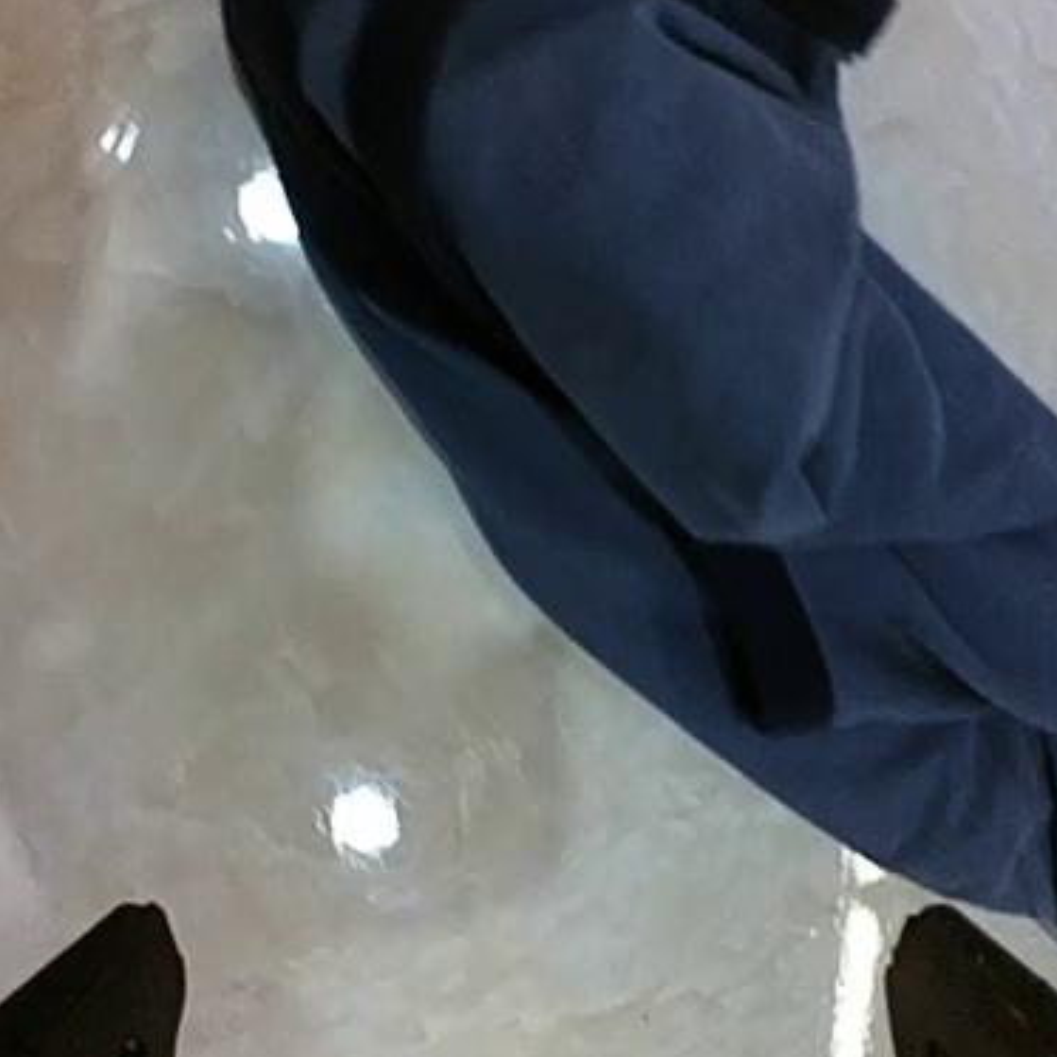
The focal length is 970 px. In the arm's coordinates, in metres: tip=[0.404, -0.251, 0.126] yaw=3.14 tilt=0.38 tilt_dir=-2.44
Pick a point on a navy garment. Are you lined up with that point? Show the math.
Navy garment: at (542, 41)
Spot straight below the gripper: (369, 613)
Error right in the picture ≈ 0.024 m
Error up in the picture ≈ 0.112 m
Picture right, in the arm's axes = (cos(yaw), sin(yaw)) = (cos(3.14), sin(3.14)) = (-1.000, 0.002)
Picture up, in the arm's axes = (-sin(yaw), cos(yaw)) = (-0.002, -1.000)
Move = error right × picture right + error up × picture up = 0.024 × (-1.000, 0.002) + 0.112 × (-0.002, -1.000) = (-0.024, -0.112) m
Goal = tip + move = (0.404, -0.251) + (-0.024, -0.112) = (0.380, -0.363) m
Length of the move = √((-0.024)² + (-0.112)²) = 0.115 m
Lined up (within 0.02 m)? 0.115 ≥ 0.02, so no
